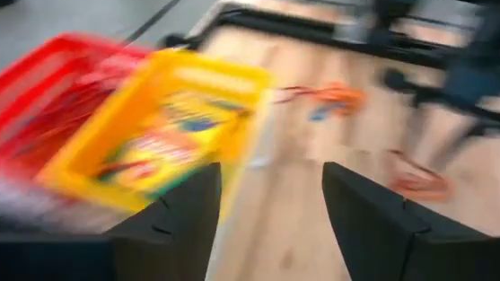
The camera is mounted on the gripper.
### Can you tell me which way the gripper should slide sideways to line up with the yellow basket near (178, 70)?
Left.

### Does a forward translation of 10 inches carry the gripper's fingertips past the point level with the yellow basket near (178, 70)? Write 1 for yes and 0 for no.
1

